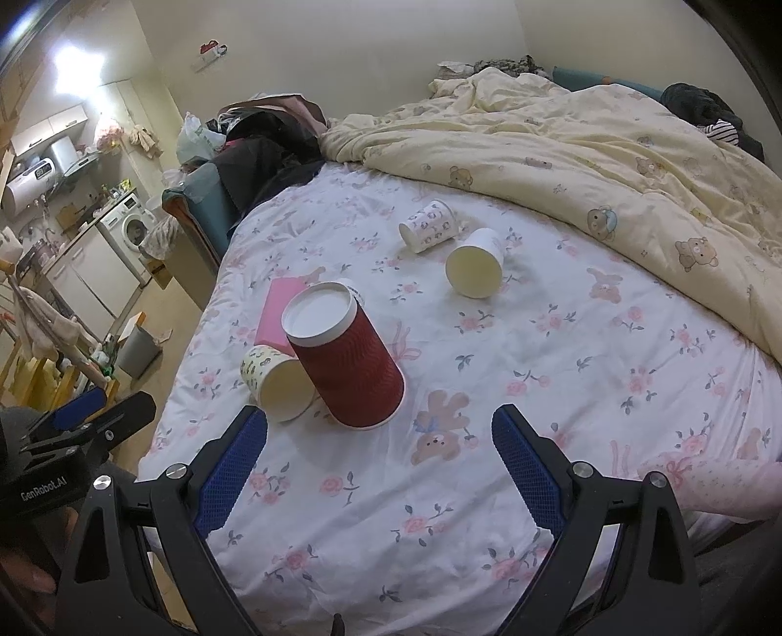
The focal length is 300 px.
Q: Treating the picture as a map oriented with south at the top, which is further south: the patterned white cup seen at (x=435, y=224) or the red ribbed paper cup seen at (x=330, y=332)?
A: The patterned white cup
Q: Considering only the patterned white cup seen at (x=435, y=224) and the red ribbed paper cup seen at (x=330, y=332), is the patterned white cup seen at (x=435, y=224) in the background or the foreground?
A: The background
